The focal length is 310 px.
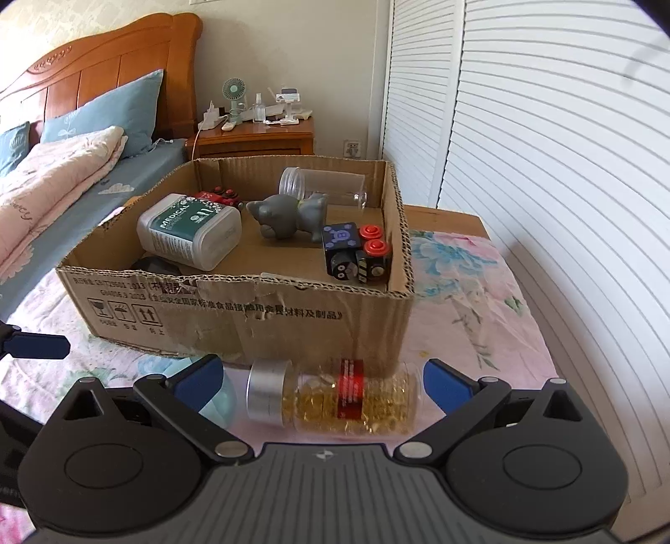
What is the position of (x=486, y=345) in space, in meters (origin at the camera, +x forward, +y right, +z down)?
(0.220, 0.127, 0.046)

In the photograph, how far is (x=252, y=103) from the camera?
1196 mm

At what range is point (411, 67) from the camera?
841mm

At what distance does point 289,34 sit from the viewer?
3.396ft

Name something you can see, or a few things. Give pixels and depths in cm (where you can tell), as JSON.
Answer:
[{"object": "pink quilt", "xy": [55, 168]}, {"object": "white medical tub", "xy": [191, 230], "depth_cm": 23.6}, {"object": "cardboard box", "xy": [251, 310], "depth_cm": 16.7}, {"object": "red toy", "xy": [220, 197]}, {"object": "grey toy animal", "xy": [289, 216], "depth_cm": 28.2}, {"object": "clear jar", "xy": [323, 186]}]

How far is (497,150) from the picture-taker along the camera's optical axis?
45.1 cm

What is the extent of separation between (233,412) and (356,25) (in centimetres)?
150.8

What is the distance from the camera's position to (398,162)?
1.129 meters

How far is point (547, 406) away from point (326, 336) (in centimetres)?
12.3

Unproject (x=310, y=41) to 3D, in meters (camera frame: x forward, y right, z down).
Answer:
(1.066, -0.063, -1.079)

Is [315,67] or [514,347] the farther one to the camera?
[315,67]

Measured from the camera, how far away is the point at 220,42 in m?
1.015

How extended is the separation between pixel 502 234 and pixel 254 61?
1264 millimetres

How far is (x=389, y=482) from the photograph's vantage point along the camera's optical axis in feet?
0.153

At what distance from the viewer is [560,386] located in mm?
75

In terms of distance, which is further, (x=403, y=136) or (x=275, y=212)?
(x=403, y=136)

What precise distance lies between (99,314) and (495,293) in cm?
34.4

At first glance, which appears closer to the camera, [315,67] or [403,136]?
[403,136]
